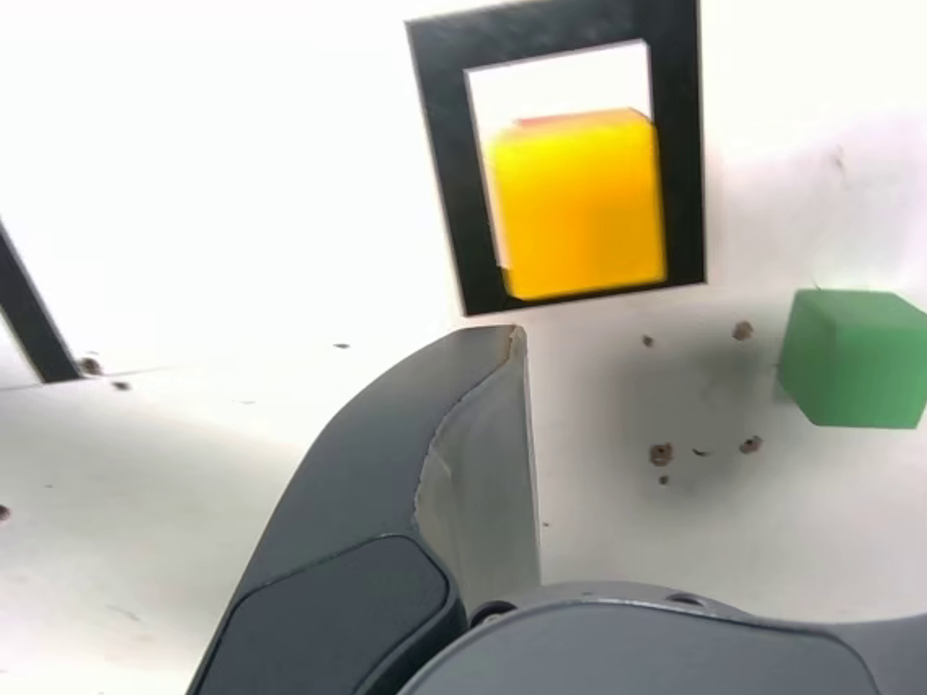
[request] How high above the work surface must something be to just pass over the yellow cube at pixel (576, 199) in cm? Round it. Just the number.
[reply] 8
